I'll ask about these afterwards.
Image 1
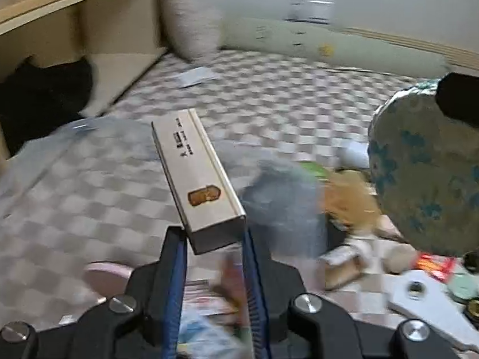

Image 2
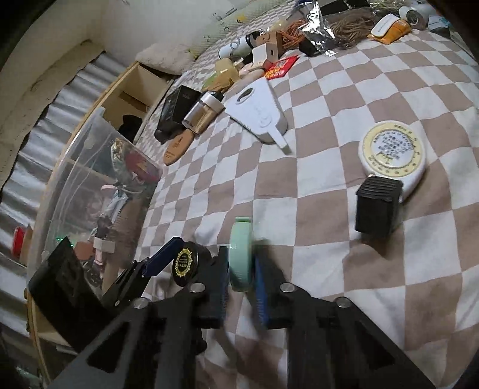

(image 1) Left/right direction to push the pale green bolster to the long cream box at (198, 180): left.
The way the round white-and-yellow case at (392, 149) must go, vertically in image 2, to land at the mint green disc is down.
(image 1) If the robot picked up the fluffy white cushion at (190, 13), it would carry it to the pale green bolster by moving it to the right in the frame.
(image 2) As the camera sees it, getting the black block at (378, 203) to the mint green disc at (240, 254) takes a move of 3 inches left, 1 inch down and 1 inch forward.
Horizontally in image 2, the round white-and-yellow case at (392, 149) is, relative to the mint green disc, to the right.
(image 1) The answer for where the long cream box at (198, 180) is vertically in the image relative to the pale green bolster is down.
